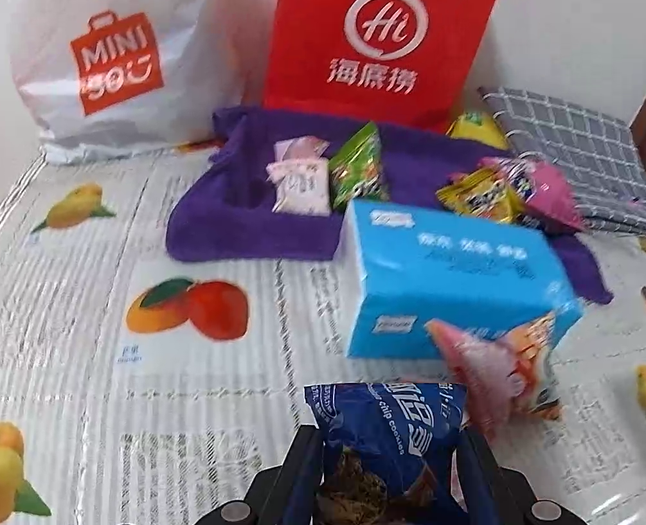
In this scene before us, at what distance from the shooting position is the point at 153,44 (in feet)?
1.013

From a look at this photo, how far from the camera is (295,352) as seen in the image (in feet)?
0.761

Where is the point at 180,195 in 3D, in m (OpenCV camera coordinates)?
(-0.126, -0.062, 0.332)

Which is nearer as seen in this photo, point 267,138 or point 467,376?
point 467,376

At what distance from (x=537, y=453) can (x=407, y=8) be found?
0.417 m

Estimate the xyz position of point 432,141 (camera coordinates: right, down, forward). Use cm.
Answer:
(12.4, -14.7, 44.3)

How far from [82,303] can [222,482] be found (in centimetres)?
15.7

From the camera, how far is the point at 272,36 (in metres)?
0.362

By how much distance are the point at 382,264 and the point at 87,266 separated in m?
0.216

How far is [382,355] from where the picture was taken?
0.232 m

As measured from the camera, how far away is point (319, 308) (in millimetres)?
260

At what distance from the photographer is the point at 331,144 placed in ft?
1.403

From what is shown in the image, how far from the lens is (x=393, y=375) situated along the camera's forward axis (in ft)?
0.744

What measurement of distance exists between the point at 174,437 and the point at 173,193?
0.732 ft

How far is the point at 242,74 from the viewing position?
410 mm

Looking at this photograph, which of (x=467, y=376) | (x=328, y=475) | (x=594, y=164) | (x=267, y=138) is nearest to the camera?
(x=328, y=475)

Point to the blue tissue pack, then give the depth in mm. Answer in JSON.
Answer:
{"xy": [454, 282], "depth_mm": 211}

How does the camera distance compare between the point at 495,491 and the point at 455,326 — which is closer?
the point at 495,491
